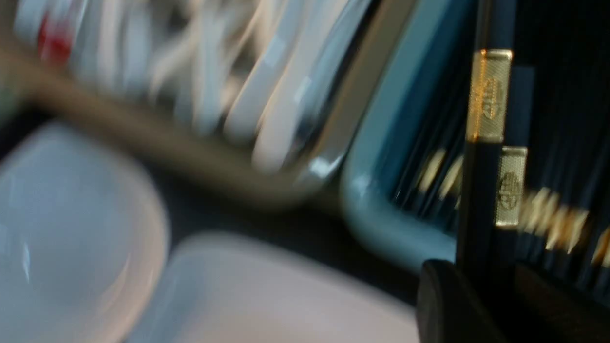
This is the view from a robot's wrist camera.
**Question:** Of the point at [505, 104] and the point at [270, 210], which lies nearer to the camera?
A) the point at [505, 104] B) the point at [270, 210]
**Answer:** A

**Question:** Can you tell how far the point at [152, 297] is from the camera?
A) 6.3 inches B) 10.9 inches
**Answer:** B

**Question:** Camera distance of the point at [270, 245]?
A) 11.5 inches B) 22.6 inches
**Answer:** A

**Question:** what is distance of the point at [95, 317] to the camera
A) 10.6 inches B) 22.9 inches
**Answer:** A

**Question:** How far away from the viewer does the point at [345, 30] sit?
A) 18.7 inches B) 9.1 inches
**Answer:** B

